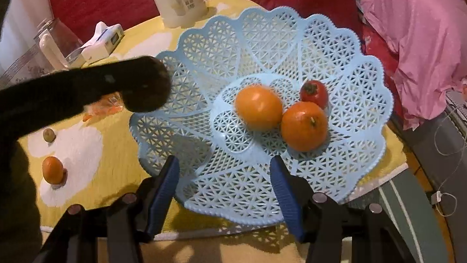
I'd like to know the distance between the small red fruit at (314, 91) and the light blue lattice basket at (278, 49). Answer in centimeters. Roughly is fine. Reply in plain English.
About 8cm, straight-line.
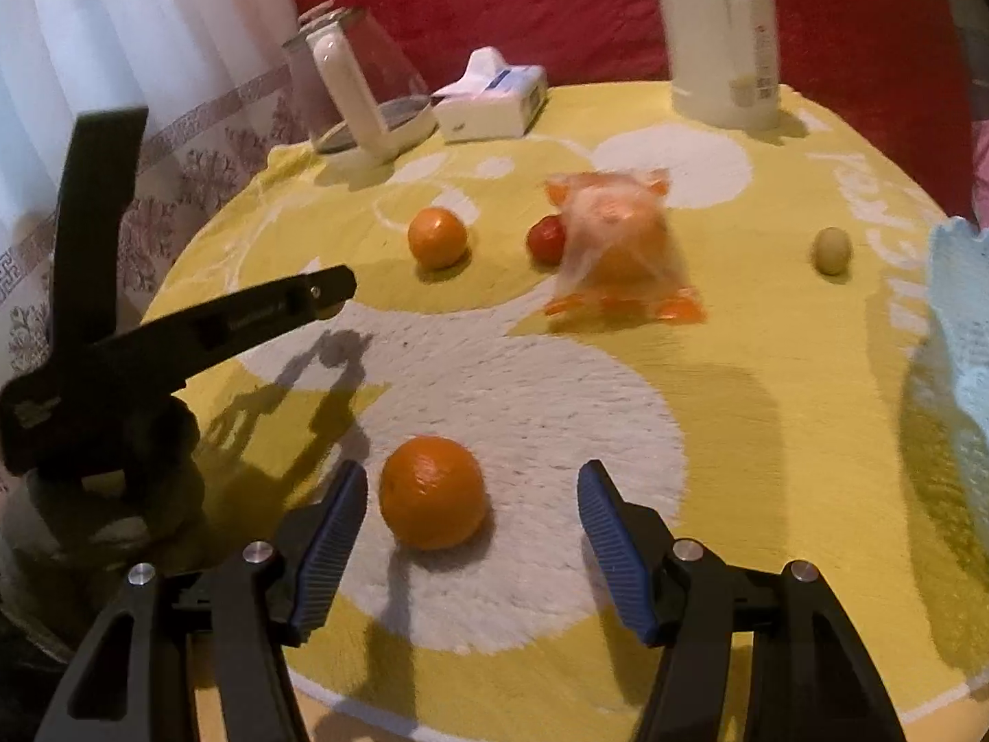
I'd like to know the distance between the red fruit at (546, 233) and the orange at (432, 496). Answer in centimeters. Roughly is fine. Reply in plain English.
About 16cm, straight-line.
